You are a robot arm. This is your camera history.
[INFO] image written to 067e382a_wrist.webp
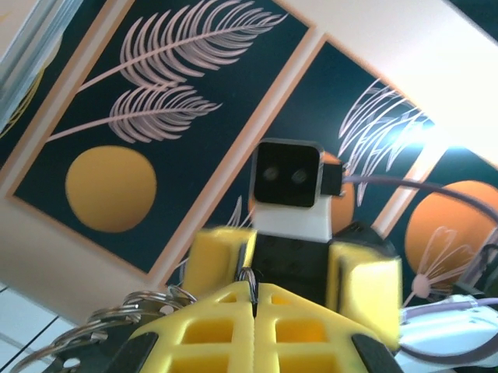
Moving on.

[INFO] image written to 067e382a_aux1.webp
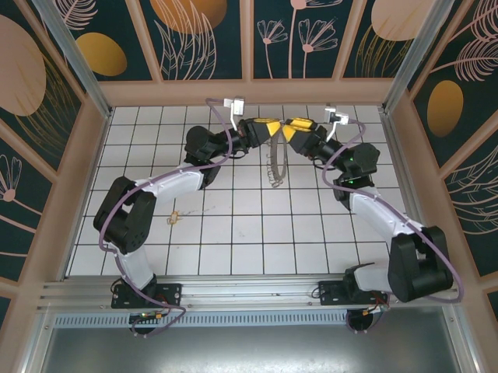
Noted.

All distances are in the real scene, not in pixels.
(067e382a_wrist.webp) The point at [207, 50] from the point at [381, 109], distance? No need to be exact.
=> 378 millimetres
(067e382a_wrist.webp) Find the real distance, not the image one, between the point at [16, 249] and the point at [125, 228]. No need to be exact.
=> 217 millimetres
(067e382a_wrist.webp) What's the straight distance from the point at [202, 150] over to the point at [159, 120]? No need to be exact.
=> 104 millimetres
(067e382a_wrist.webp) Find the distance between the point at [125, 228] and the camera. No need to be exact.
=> 630 millimetres
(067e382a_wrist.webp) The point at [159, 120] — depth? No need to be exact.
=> 613 millimetres
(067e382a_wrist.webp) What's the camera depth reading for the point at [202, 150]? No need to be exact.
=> 626 millimetres
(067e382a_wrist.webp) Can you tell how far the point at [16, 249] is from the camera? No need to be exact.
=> 611 millimetres
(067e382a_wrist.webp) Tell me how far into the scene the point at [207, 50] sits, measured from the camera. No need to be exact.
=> 604 millimetres
